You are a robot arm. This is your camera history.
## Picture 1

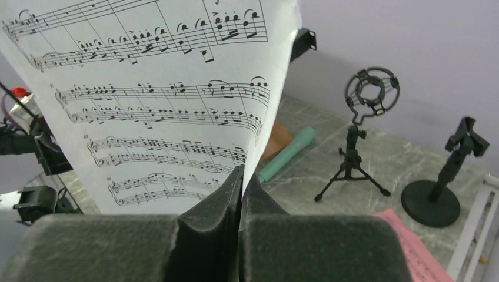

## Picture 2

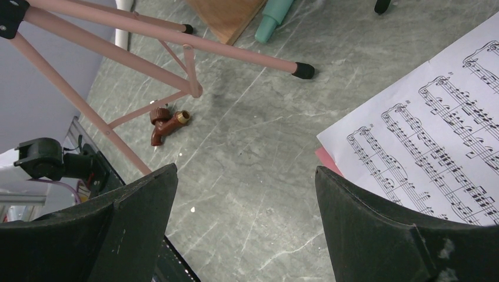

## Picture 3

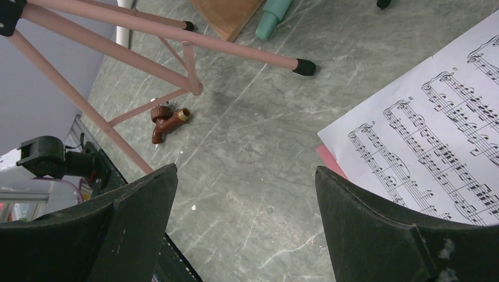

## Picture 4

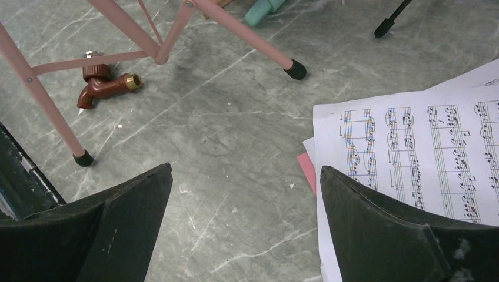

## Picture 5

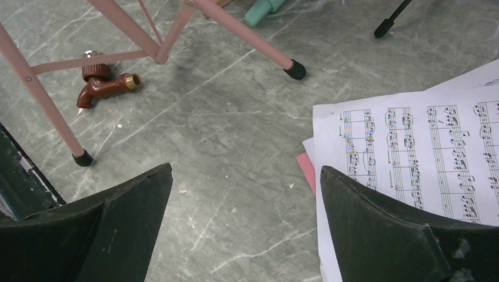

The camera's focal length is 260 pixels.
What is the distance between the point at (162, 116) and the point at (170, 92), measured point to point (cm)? 3.7
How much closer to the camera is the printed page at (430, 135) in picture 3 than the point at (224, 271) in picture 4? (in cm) 5.0
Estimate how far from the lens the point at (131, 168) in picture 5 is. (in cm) 35.3
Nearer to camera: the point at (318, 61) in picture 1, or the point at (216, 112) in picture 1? point at (216, 112) in picture 1
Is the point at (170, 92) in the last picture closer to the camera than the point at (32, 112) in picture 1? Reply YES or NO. YES.
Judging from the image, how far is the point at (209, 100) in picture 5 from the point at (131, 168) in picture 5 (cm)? 14.3
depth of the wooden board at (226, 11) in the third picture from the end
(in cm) 44.9
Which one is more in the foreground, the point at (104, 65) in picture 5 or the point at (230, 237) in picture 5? point at (230, 237) in picture 5
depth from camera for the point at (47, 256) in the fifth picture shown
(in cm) 6.1
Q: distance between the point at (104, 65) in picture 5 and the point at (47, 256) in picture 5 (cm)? 39.6
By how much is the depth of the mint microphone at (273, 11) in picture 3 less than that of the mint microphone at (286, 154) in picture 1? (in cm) 34.0
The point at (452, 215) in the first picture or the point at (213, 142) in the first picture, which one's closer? point at (213, 142) in the first picture
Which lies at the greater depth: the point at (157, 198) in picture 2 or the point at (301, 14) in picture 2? point at (301, 14) in picture 2
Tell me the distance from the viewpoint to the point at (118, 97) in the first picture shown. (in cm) 16.5
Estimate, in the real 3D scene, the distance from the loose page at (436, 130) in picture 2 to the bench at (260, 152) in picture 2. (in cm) 20.4
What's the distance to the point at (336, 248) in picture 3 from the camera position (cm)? 10.9
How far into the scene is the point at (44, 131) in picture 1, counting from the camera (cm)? 52.9
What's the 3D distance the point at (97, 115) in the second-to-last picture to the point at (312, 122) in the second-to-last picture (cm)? 32.5
